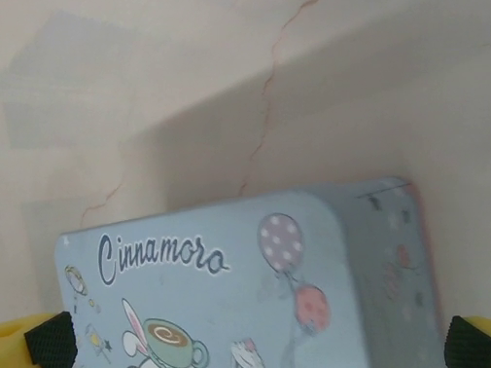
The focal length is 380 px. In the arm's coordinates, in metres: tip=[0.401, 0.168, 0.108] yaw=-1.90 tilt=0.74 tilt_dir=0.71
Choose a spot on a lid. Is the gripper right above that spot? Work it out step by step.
Lid: at (237, 324)
Where the gripper would land: (299, 310)
Offset right in the picture ≈ -0.024 m
Offset up in the picture ≈ -0.011 m
Picture right, in the arm's axes = (cos(yaw), sin(yaw)) = (cos(-1.90), sin(-1.90)) = (-0.323, -0.946)
Picture up, in the arm's axes = (-sin(yaw), cos(yaw)) = (0.946, -0.323)
Move = offset right * picture right + offset up * picture up = -0.024 * (-0.323, -0.946) + (-0.011) * (0.946, -0.323) = (-0.003, 0.026) m
Target = tip + move = (0.401, 0.168) + (-0.003, 0.026) = (0.398, 0.194) m
Distance to move = sqrt((-0.003)^2 + 0.026^2) = 0.026 m
Lined up (within 0.02 m)? 0.026 >= 0.02, so no
